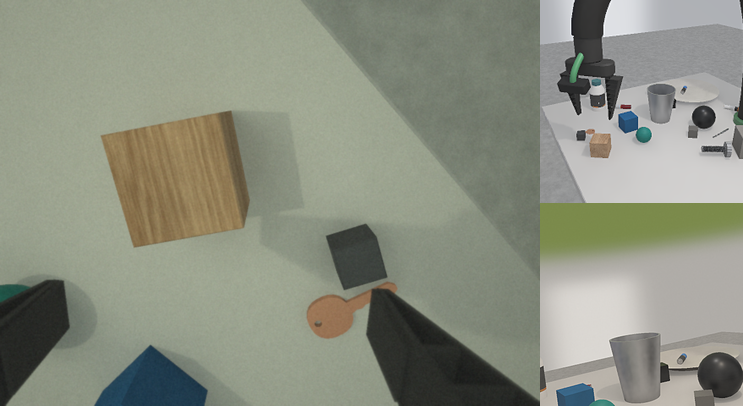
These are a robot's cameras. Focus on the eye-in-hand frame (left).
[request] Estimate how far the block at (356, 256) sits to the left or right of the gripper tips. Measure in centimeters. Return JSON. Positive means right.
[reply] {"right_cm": 5.4}
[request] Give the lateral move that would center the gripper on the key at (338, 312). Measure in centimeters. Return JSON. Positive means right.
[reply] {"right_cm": 5.1}
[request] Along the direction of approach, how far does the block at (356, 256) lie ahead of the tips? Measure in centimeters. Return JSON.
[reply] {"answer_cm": 6.7}
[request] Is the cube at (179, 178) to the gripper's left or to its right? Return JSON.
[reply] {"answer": "left"}
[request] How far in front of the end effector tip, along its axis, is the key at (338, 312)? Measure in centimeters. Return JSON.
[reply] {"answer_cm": 8.4}
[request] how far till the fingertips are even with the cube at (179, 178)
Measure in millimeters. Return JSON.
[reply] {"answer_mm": 47}
